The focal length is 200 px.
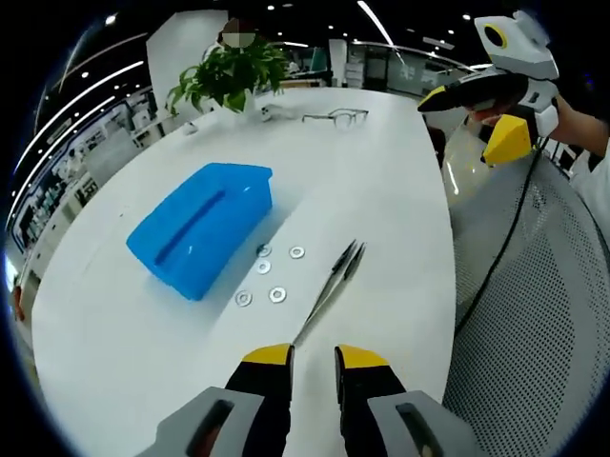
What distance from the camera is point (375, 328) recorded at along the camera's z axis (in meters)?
0.16

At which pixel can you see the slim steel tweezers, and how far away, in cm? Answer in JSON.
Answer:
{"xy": [330, 286], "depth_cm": 18.4}

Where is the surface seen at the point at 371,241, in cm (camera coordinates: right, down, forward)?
(6.0, -0.5, 21.6)

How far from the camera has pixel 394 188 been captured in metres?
0.28

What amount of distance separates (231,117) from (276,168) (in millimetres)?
403

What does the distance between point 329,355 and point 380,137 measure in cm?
47.4

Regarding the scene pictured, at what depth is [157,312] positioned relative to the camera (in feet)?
0.53

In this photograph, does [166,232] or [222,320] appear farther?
[166,232]

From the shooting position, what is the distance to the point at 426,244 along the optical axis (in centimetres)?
21.1

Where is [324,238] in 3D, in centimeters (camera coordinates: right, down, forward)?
(0.9, -0.9, 22.1)

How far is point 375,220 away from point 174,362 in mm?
271

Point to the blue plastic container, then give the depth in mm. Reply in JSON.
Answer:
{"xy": [181, 271], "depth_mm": 138}

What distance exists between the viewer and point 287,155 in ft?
1.17

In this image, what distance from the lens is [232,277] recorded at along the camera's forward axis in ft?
0.63

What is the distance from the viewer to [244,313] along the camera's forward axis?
0.548 ft

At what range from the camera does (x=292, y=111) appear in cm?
61.1

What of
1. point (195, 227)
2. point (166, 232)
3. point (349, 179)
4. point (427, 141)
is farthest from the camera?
point (427, 141)

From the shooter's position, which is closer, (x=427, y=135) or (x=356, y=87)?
(x=427, y=135)

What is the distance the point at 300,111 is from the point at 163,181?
51.4 centimetres
